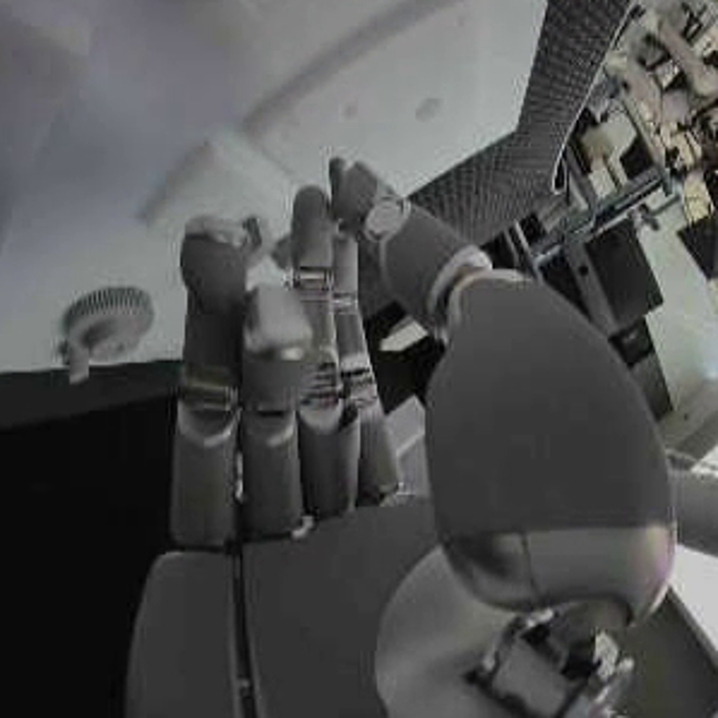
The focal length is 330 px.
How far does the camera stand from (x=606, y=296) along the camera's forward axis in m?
0.91

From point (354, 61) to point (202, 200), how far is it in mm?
94

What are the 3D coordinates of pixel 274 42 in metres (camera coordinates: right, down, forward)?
(-0.034, -0.091, 0.093)

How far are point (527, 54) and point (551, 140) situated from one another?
189mm

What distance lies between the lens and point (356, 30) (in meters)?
0.10

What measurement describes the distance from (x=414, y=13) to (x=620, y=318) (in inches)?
47.34

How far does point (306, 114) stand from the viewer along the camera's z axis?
0.13 meters

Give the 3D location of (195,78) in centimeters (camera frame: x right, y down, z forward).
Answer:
(-6.2, -7.8, 9.1)

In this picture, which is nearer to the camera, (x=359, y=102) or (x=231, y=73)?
(x=231, y=73)

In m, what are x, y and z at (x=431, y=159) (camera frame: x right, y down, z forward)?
(0.053, -0.122, 0.220)

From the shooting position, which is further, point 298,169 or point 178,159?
point 298,169

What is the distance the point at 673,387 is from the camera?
7.593 feet

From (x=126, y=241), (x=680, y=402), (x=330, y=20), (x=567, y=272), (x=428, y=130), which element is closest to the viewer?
(x=330, y=20)

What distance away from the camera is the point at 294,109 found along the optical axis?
0.12 m

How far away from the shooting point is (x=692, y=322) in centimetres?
212.8

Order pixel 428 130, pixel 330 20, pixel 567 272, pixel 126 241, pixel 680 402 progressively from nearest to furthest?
pixel 330 20
pixel 126 241
pixel 428 130
pixel 567 272
pixel 680 402

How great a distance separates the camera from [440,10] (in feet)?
0.32

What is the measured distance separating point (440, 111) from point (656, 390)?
147.25 inches

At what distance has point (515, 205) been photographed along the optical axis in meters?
0.45

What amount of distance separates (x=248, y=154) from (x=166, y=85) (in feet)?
0.18

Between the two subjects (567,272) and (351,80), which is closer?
(351,80)

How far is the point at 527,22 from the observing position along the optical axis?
0.12 metres

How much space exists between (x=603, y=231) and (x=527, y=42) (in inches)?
45.42
